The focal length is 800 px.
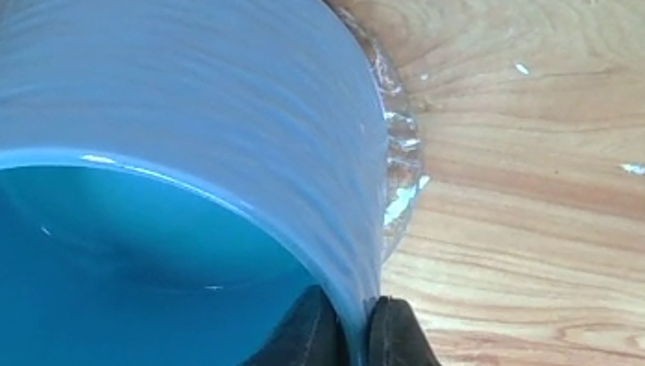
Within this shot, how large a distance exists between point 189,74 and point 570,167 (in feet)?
0.40

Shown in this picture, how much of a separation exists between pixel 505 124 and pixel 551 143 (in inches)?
0.57

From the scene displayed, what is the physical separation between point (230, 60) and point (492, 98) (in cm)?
8.6

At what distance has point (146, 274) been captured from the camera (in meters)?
0.20

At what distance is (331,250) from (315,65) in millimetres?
50

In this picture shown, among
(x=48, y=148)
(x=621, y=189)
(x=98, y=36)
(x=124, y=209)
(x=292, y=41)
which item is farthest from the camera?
(x=621, y=189)

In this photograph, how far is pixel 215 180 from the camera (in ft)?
0.39

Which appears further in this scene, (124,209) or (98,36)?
(124,209)

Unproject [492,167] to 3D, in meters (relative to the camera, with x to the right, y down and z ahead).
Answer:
(0.047, -0.004, 0.216)

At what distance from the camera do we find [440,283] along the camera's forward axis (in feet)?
0.78

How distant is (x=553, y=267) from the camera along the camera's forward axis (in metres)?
0.23

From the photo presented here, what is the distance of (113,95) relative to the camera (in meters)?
0.13

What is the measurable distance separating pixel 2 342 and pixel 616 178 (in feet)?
0.53

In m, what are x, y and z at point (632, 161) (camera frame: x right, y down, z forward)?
(0.087, -0.006, 0.215)

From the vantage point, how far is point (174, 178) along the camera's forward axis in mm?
118

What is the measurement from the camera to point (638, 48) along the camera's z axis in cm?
19.7

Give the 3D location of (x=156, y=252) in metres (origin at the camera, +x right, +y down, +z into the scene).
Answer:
(-0.040, 0.017, 0.199)

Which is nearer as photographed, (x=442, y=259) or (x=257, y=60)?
(x=257, y=60)

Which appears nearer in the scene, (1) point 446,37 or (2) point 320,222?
(2) point 320,222

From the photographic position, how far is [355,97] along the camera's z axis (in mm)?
175

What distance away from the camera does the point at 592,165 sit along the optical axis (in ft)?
0.71

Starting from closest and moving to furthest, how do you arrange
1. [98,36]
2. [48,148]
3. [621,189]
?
[48,148]
[98,36]
[621,189]
